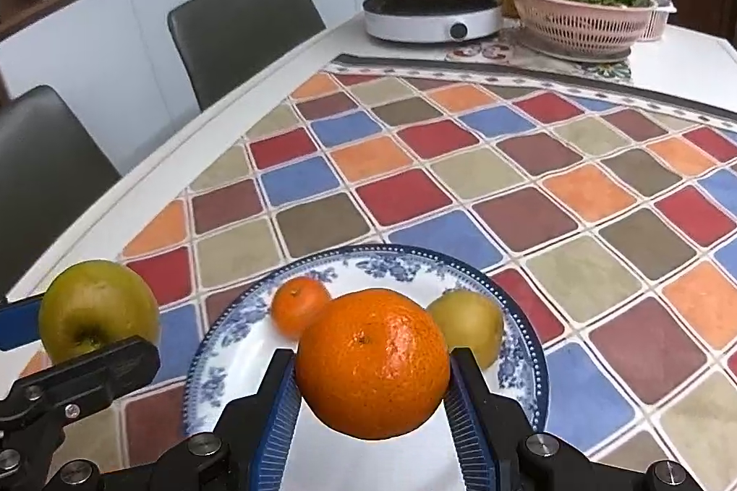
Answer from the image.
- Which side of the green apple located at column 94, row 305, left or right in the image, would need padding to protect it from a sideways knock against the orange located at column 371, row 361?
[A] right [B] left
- [A]
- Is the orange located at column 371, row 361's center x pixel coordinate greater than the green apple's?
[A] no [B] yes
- [B]
